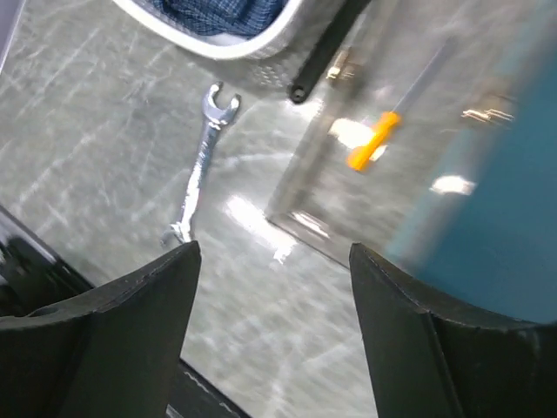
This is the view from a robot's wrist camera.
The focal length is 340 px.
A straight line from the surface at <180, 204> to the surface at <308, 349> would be 24.0 centimeters long.
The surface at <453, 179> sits 34.6 centimeters from the camera.
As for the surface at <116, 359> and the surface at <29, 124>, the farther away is the surface at <29, 124>.
